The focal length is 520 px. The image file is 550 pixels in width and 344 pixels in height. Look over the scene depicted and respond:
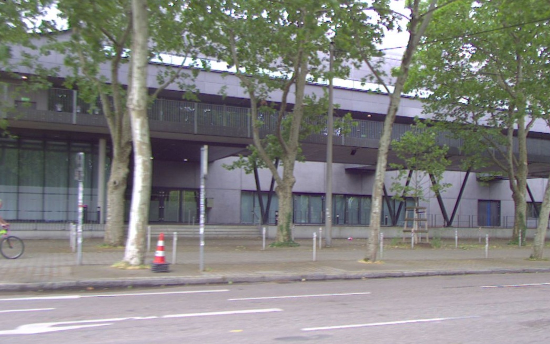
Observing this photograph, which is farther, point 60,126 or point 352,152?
point 352,152

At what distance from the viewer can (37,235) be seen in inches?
962

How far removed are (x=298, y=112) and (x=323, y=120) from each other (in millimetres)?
2862

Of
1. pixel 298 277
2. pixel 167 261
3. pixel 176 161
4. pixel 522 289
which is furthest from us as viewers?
pixel 176 161

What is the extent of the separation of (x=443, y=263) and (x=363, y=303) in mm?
8166

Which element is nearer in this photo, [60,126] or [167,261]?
[167,261]

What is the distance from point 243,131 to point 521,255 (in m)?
15.7

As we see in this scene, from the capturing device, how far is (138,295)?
9.44 m

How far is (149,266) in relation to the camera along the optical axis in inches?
505

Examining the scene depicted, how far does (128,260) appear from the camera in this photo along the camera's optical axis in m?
13.2

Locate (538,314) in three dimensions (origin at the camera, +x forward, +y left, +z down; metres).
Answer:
(7.61, -3.97, 2.06)

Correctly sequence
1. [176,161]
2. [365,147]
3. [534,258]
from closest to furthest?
[534,258], [365,147], [176,161]

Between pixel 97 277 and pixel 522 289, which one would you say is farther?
pixel 97 277

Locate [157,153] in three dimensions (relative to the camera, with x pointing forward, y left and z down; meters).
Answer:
(38.72, 8.78, -1.29)

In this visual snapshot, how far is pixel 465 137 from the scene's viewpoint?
97.0ft

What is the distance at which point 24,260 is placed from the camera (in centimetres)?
1388

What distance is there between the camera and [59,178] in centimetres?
2913

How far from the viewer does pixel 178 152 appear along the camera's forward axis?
36613 millimetres

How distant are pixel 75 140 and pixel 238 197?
1487 cm

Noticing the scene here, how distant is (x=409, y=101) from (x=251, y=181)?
15.6 metres

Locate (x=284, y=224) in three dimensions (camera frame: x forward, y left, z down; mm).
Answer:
(22628, -432, 2220)

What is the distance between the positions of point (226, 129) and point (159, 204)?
42.4 ft

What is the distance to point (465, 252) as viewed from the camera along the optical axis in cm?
2004
